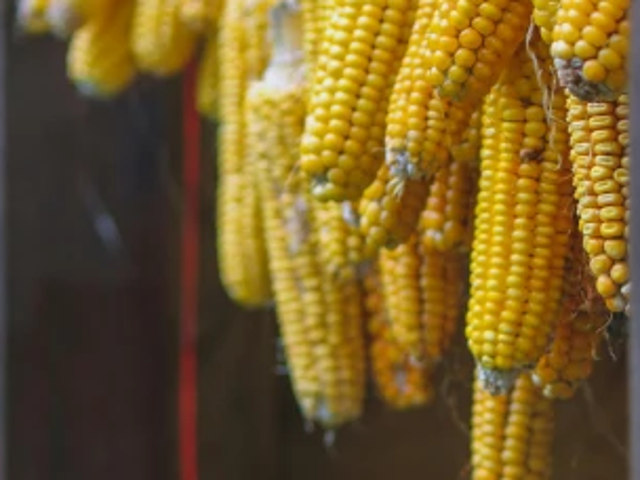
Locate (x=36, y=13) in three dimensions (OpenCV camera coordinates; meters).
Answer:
(-0.23, -0.18, 1.61)

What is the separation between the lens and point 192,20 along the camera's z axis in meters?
1.48

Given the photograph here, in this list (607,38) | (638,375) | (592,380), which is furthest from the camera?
(592,380)

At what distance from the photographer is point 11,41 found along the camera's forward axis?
1880mm

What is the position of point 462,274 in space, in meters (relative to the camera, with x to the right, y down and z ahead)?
(0.08, 0.02, 1.16)

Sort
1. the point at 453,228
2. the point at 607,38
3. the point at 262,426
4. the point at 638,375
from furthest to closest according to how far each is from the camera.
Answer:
the point at 262,426
the point at 453,228
the point at 607,38
the point at 638,375

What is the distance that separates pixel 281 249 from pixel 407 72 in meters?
0.31

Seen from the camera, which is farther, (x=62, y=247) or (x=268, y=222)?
(x=62, y=247)

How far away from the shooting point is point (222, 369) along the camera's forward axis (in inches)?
73.7

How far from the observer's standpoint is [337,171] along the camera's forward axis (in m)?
1.04

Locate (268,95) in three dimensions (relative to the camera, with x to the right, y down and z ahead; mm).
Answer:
(-31, -88, 1241)

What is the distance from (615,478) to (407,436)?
0.25m

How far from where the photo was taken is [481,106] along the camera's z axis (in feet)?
3.30

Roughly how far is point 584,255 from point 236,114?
0.43 meters

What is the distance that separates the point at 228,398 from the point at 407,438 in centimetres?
28

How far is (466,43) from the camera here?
952 millimetres

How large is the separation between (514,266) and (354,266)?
189 millimetres

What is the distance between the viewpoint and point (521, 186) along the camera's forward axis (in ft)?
3.22

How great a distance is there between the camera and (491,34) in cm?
95

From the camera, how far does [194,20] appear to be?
4.84 feet

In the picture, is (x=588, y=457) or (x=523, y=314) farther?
(x=588, y=457)

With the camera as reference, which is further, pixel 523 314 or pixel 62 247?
pixel 62 247

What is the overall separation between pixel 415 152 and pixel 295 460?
871 mm
